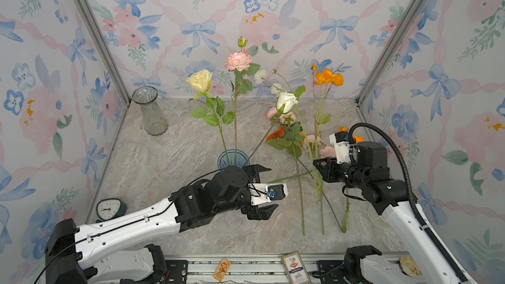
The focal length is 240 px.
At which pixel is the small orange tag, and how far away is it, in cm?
(224, 265), 76.2 cm
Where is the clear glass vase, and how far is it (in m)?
(147, 97), 1.000 m
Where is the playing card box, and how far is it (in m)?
(297, 275), 0.738 m
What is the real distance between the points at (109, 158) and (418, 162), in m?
1.24
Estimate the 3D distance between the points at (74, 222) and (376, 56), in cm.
122.4
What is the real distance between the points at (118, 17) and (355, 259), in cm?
112.7
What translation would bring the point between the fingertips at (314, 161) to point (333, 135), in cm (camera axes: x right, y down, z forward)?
2.9, -8.9, -7.5
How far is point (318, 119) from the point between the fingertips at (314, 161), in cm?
14.8
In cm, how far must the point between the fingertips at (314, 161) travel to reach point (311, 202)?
20.1
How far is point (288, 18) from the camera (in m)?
0.95
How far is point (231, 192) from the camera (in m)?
0.49
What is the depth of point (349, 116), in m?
1.18
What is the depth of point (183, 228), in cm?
47.5
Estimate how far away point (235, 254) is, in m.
0.80
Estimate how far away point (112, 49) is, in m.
1.04
